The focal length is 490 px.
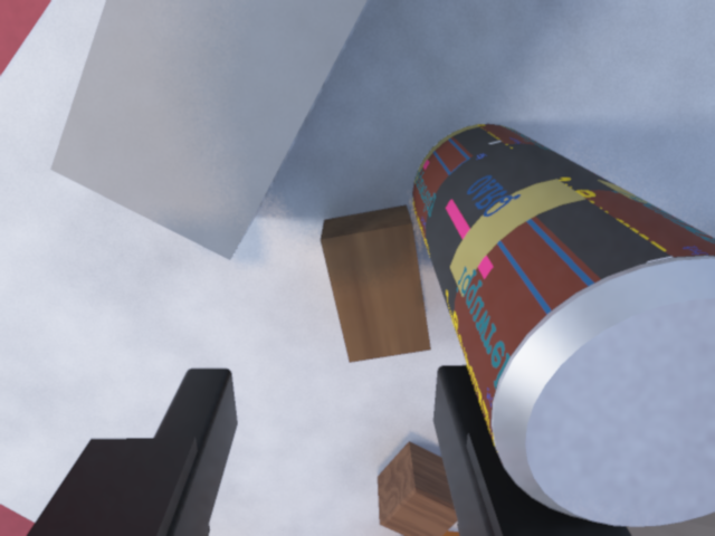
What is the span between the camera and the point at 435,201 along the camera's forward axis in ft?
0.486

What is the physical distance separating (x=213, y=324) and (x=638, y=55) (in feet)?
0.663

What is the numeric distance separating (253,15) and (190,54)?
0.81 inches

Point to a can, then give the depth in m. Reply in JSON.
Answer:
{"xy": [577, 326], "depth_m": 0.069}

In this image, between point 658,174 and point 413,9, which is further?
point 658,174

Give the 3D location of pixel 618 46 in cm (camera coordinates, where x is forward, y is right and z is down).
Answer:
(17.5, 9.4, -8.0)

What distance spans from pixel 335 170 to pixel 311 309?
0.065 metres

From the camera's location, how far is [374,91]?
0.593 ft

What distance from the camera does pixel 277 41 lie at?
5.26 inches

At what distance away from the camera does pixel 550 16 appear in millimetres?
170

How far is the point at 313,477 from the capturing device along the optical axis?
0.864ft

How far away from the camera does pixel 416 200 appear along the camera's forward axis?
18.0cm

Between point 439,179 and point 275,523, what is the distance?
226 millimetres

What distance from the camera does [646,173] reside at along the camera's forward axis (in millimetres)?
194

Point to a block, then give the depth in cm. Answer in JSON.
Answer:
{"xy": [375, 283], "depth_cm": 18.8}

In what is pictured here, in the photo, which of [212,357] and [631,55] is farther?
[212,357]

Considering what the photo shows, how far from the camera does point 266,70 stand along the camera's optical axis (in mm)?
137

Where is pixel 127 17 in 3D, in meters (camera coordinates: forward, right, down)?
(0.131, -0.062, -0.068)

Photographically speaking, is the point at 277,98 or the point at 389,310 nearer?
the point at 277,98
